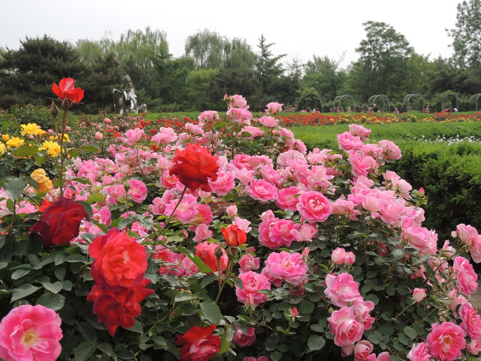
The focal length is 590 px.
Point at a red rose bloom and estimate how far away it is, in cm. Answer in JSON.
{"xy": [118, 304], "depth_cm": 92.2}
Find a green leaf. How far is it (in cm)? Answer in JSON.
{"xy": [51, 301], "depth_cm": 90.7}
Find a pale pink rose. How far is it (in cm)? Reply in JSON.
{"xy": [286, 267], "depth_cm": 124.7}
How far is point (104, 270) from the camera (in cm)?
89.1
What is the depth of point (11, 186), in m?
1.02
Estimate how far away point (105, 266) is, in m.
0.89
